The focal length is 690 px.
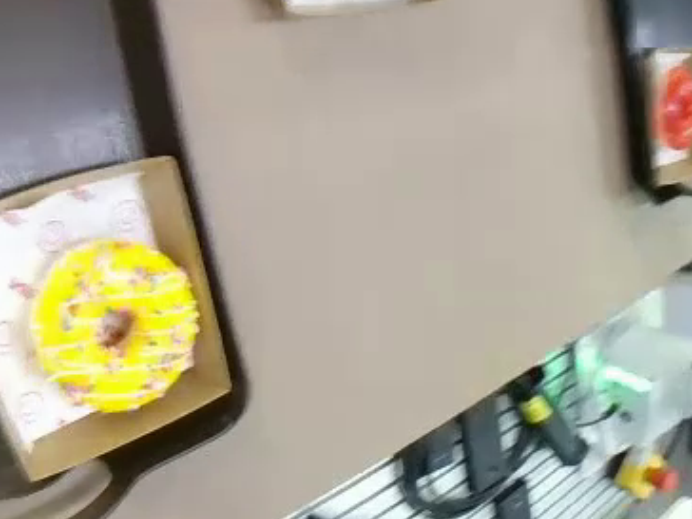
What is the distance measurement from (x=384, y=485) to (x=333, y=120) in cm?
45.0

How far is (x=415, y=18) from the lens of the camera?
19.51 inches

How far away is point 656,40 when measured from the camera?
694mm

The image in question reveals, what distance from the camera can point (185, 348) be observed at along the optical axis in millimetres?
382

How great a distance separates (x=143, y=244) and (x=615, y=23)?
1.731ft

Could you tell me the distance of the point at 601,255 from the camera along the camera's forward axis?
67.5cm

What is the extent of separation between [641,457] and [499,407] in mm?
386

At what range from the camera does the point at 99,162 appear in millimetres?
371

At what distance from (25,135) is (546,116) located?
17.29 inches

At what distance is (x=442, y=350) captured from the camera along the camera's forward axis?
552mm

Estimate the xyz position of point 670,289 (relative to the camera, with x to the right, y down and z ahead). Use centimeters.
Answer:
(111.4, 8.8, 219.1)

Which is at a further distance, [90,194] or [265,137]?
[265,137]

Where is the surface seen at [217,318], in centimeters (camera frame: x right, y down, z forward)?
(-7.7, 3.4, 40.7)

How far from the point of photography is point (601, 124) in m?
0.651

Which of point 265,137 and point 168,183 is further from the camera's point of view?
point 265,137

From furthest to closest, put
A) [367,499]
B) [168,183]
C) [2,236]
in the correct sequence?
1. [367,499]
2. [168,183]
3. [2,236]

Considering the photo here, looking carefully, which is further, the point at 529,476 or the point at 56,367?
the point at 529,476

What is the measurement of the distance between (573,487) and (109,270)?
861 mm

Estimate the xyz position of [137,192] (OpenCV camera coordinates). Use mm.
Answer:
(-117, -39, 374)

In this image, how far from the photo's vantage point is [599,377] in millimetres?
935

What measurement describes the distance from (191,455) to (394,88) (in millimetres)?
292

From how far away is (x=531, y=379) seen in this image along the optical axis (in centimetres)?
81.4

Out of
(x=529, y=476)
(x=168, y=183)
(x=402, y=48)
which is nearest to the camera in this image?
(x=168, y=183)
